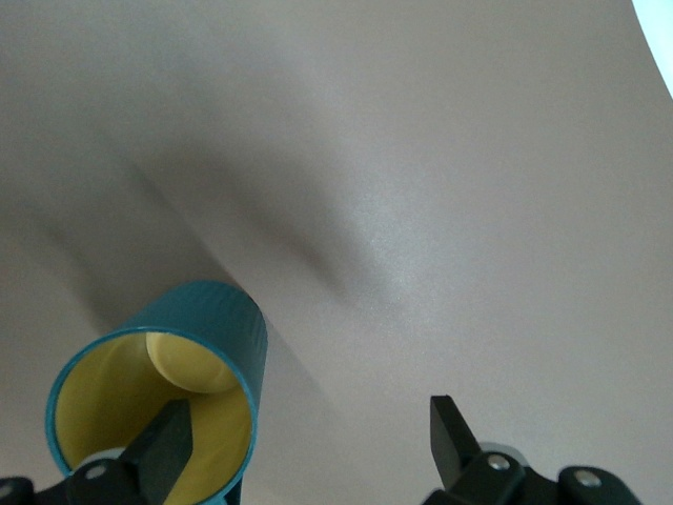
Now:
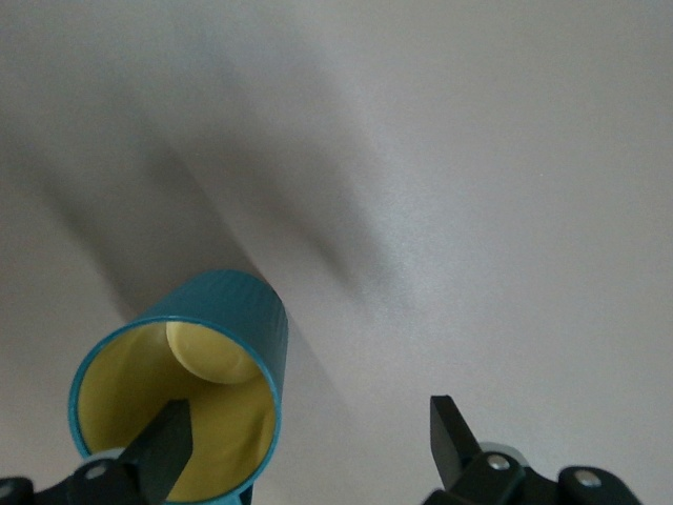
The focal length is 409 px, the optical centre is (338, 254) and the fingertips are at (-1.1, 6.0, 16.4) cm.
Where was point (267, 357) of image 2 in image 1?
[244, 366]
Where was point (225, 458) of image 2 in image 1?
[205, 466]
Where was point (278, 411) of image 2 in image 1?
[254, 418]
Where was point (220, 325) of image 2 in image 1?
[198, 336]
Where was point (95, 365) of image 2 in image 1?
[72, 377]
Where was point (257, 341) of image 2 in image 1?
[234, 350]
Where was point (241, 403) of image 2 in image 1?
[224, 410]
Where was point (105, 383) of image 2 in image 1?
[81, 395]
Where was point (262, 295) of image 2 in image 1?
[239, 303]
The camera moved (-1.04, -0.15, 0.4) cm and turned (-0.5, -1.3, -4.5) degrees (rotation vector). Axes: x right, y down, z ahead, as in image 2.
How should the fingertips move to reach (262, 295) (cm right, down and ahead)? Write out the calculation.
Same point in image 1: (239, 303)
Lens distortion: small
Without the rotation = (239, 303) rotated by (0.5, 1.3, 4.5) degrees = (245, 292)
Parallax in x = 245 - 262 = -17 px
Pixels from centre = 245 - 338 = -93 px
Depth = (focal length * move right - pixels from centre * move ahead) / parallax = (409 * (-1.04) - (-93) * 0.4) / (-17) = (-425.36 - (-37.2)) / (-17) = -388.16 / (-17) = 22.8 cm
Right of the camera = (x - centre x) * depth / focal length = (262 - 338) * 22.8 / 409 = -4.2 cm
Down from the camera = (y - centre y) * depth / focal length = (295 - 254) * 22.8 / 409 = 2.3 cm
From the fingertips = (right, down, depth) - fingertips = (-4.2, 2.3, 22.8) - (-1.1, 6.0, 16.4) = (-3.1, -3.7, 6.4) cm
Between the fingers? no
